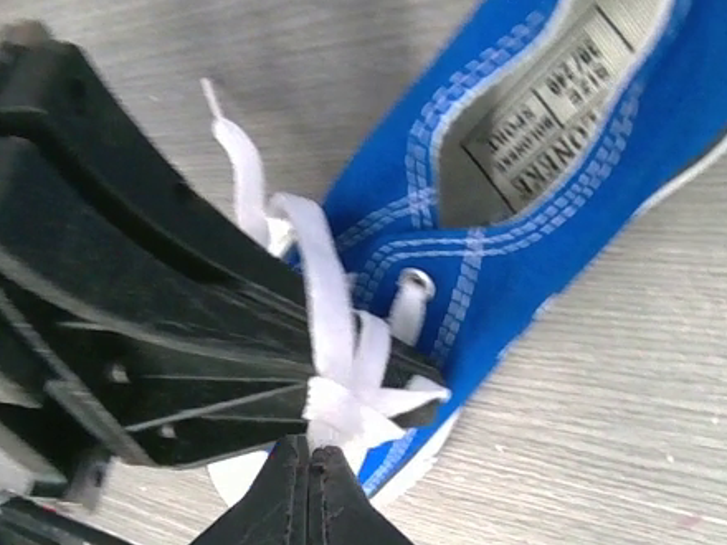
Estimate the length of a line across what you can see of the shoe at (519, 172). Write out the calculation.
Physical size ≈ 5.7 cm
Endpoints: (420, 79), (601, 249)
Size in pixels = √((601 - 420)² + (249 - 79)²) = 248 px
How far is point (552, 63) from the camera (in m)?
0.193
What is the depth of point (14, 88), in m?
0.137
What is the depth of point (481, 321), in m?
0.181
